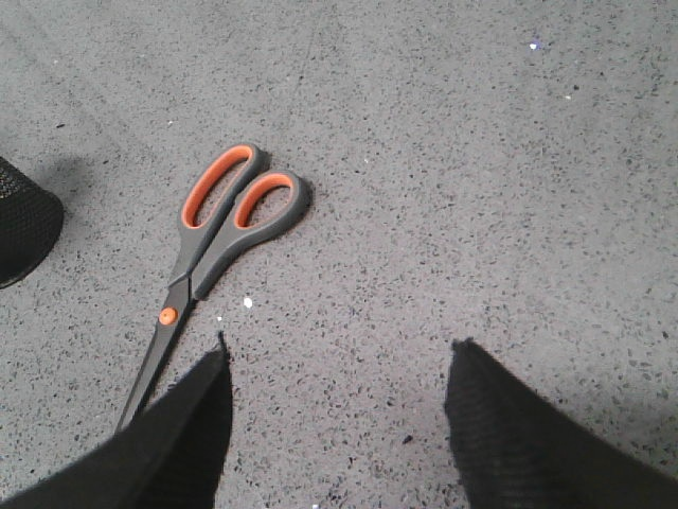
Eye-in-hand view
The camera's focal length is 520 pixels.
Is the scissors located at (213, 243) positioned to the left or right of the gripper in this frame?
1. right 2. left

2.

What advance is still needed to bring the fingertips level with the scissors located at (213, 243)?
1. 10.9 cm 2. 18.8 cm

2.

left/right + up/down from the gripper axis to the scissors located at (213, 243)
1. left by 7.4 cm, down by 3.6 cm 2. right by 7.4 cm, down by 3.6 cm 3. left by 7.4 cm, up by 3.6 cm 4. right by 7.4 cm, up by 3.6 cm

1.

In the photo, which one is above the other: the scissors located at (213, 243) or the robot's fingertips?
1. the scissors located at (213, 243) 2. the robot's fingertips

1.

